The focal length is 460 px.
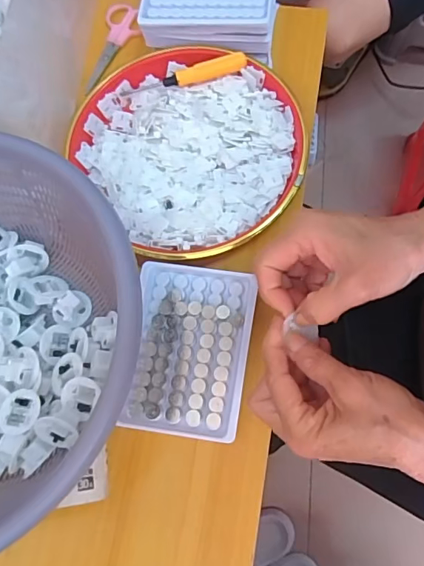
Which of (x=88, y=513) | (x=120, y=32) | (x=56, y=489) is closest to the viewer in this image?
(x=56, y=489)

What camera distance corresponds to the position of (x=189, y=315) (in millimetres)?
368

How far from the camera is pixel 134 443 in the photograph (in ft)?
1.255

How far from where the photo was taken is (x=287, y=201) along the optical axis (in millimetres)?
393

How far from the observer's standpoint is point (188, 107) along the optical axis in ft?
1.428

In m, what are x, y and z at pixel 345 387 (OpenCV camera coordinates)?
(0.078, 0.060, 0.260)

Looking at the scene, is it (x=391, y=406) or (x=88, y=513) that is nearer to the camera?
(x=391, y=406)

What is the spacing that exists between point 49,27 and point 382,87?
742mm

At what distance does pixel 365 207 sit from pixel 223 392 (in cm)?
71.0

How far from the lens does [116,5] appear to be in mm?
509

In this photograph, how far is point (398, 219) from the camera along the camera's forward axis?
11.12 inches

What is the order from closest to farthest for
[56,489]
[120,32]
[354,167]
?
1. [56,489]
2. [120,32]
3. [354,167]

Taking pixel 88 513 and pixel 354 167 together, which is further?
pixel 354 167

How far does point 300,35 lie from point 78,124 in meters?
0.263

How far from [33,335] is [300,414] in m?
0.239

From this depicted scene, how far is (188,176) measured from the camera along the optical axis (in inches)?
16.72

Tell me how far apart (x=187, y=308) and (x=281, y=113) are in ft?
0.688

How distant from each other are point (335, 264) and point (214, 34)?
0.301 meters

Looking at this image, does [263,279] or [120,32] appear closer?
[263,279]

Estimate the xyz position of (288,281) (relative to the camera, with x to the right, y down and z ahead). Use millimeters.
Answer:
(54, -1, 317)

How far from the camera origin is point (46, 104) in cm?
48.1

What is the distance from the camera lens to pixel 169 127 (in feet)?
1.415

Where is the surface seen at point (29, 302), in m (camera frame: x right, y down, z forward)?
(-0.154, 0.016, 0.411)
